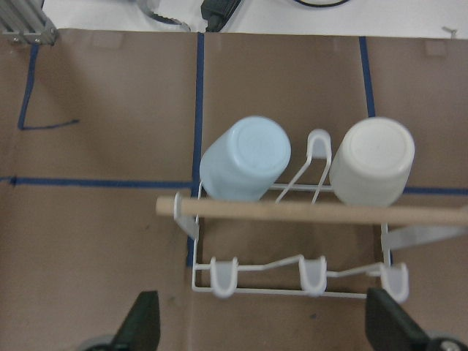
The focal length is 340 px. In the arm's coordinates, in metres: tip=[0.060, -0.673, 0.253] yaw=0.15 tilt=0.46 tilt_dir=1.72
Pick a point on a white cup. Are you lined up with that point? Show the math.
White cup: pixel (373, 161)
Where the gripper would land: (247, 298)
Gap right in the image ~ 0.110 m
Gap up in the image ~ 0.112 m
Image right, in the arm's axes = (cos(yaw), sin(yaw)) = (cos(0.15), sin(0.15)) = (0.989, 0.149)
Image up, in the arm's axes = (-sin(yaw), cos(yaw)) = (-0.149, 0.989)
Move = gap right * image right + gap up * image up = 0.110 * (0.989, 0.149) + 0.112 * (-0.149, 0.989) = (0.092, 0.127) m
New position = tip + move = (0.060, -0.673) + (0.092, 0.127) = (0.152, -0.546) m
Length of the move = sqrt(0.092**2 + 0.127**2) = 0.157 m
Lined up (within 0.02 m)? 0.157 >= 0.02, so no
